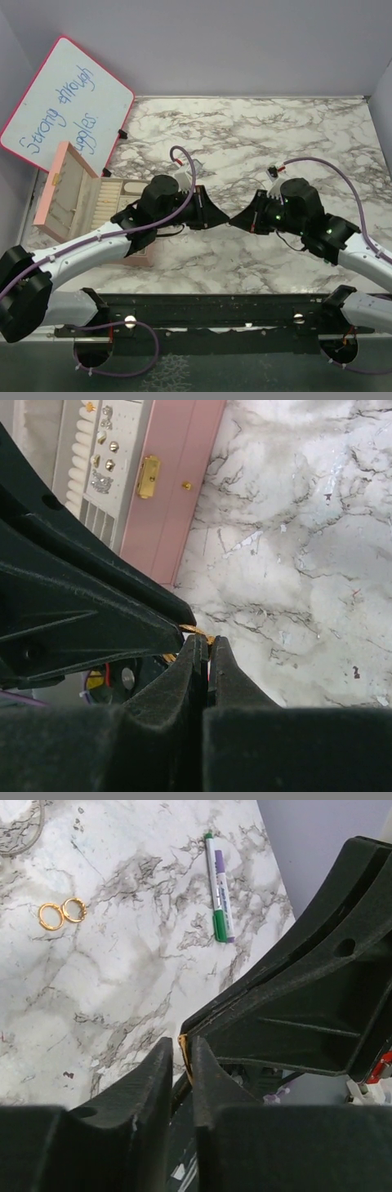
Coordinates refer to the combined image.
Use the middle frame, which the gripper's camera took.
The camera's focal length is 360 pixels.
From this vantage point, how far off is the open pink box at (165, 489)?
approx. 347 mm
So which is further, the point at (321, 665) or the point at (164, 698)?
the point at (321, 665)
Is the point at (23, 646) less than 80 mm out from the lens? Reply YES or NO.
NO
Which sits in front relative to the camera, the point at (123, 523) or the point at (375, 580)?
the point at (375, 580)
Give me the depth of the point at (112, 560).
approx. 150 mm
In this picture, how far from the camera is the point at (366, 514)?
approx. 247 mm
What's the 3D distance the open pink box at (165, 489) to the point at (23, 646)?
approx. 228 mm
